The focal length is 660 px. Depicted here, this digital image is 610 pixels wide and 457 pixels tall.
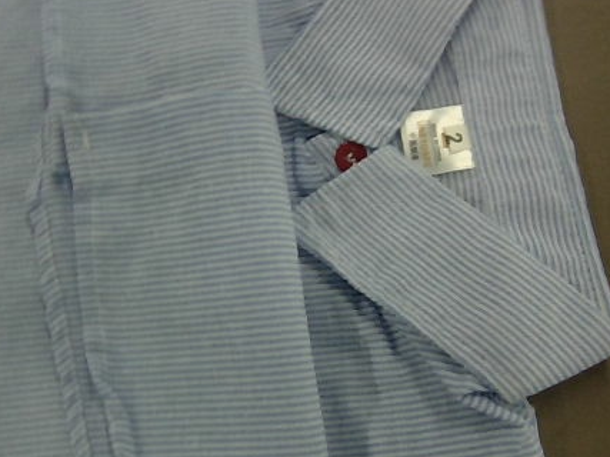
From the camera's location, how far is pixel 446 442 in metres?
0.226

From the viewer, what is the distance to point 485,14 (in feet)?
0.870

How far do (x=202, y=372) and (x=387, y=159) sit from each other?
103mm

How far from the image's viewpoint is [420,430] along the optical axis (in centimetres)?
22.8

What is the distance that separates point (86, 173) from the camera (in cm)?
24.7

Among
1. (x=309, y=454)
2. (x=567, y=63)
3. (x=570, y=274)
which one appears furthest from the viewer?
(x=567, y=63)

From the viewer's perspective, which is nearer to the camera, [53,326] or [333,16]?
[53,326]

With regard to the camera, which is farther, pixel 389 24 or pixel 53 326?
pixel 389 24

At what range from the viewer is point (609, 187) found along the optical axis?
0.251 m

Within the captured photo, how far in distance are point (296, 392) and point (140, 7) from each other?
6.33 inches

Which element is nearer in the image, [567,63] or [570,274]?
[570,274]

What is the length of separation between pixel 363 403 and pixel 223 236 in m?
0.076

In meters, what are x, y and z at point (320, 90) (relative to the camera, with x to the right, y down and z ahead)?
(0.006, -0.053, 0.257)

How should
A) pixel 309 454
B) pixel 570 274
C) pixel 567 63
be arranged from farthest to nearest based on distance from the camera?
pixel 567 63
pixel 570 274
pixel 309 454

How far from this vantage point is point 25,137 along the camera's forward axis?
251 mm

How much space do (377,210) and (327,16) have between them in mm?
78

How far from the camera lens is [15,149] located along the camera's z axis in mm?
250

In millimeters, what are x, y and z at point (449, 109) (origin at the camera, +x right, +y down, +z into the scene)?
(55, -45, 258)

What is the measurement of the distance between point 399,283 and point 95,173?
121 mm

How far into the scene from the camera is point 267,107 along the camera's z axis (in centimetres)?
24.3

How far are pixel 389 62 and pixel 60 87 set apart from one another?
0.420 ft

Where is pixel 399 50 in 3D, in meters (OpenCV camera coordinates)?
(0.036, -0.068, 0.258)

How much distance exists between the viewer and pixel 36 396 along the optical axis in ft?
0.743
